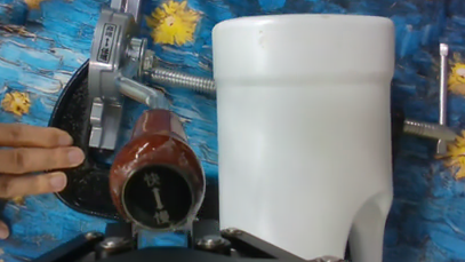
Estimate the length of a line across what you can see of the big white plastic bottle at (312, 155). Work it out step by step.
Real size ≈ 11.7 cm
Edge pixels: (219, 155), (390, 155)
Apparent size = 390 - 219 = 171 px
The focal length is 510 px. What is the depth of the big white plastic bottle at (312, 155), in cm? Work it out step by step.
Depth = focal length × real size / apparent size = 510 × 11.7 / 171 = 34.9 cm
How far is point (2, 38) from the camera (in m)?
0.468
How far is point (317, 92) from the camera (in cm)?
33.4
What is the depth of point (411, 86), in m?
0.457
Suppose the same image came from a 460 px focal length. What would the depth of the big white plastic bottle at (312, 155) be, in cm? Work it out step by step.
Depth = focal length × real size / apparent size = 460 × 11.7 / 171 = 31.5 cm
